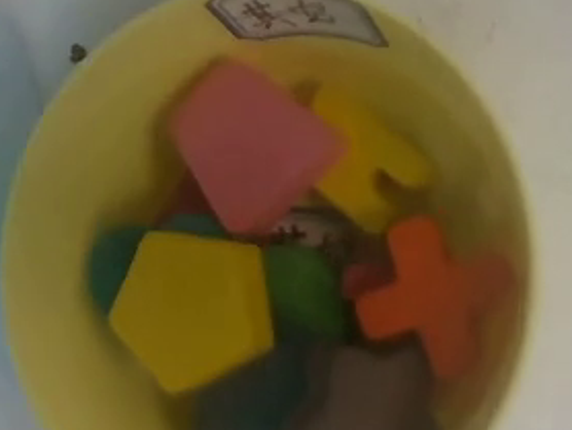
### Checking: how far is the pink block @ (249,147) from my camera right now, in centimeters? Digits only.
28.6

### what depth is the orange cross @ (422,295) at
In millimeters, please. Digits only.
270

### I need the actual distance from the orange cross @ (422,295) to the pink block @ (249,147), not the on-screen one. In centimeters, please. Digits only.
5.3

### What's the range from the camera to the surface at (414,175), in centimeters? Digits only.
28.8

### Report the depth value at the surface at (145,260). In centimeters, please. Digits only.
28.3

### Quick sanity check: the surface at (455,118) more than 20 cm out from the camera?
yes

